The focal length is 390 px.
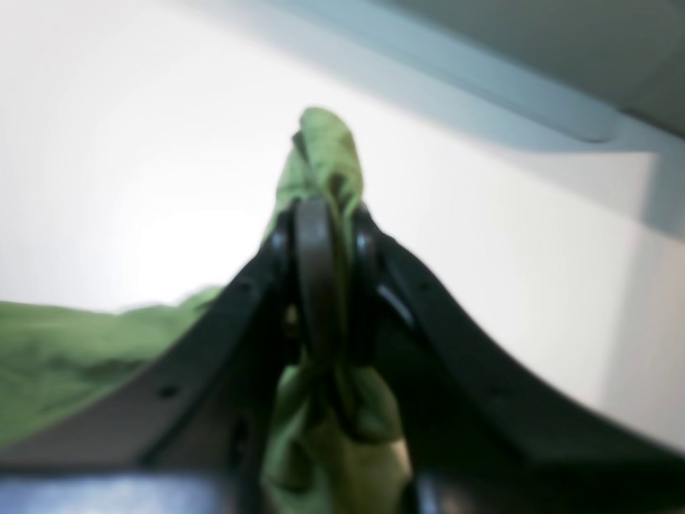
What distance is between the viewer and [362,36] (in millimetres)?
390

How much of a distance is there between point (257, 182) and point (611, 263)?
302 millimetres

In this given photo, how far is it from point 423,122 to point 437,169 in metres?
0.052

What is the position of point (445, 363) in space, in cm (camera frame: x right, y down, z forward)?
(1.7, 1.7, 6.3)

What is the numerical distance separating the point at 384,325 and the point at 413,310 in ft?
0.052

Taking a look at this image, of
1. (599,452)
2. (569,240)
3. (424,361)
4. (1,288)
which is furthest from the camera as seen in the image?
(569,240)

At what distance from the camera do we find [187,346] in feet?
0.223

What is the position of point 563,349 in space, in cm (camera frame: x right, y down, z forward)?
(16.4, 6.9, 29.2)

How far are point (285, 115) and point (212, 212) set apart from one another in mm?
110

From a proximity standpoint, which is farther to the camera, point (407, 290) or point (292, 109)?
point (292, 109)

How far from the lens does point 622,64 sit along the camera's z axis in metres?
0.365

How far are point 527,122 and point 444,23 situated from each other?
13.7 cm

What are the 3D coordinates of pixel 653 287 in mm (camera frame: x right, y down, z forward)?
(260, 25, 327)

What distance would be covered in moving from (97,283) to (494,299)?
0.933ft

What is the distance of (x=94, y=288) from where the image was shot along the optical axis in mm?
258

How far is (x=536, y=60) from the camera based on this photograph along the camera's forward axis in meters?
0.395

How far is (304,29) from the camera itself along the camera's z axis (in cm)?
38.2

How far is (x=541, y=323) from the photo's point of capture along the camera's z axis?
0.979ft

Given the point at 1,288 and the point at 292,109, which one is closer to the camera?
the point at 1,288

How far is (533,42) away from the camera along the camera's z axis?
383 millimetres

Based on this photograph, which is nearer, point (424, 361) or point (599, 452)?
point (599, 452)

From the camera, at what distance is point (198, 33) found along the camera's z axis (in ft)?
1.177

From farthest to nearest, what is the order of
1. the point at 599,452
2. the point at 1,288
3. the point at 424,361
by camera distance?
the point at 1,288 > the point at 424,361 > the point at 599,452
